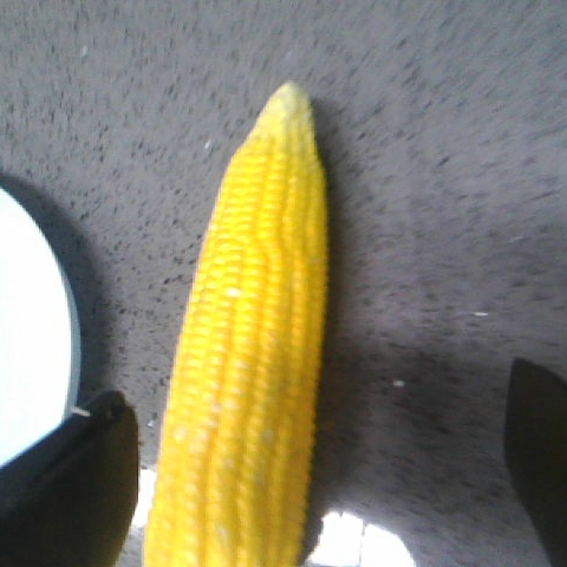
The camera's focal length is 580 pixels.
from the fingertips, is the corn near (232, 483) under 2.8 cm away No.
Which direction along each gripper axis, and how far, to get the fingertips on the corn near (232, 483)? 2.7 cm left, 4.8 cm down, 4.0 cm forward.
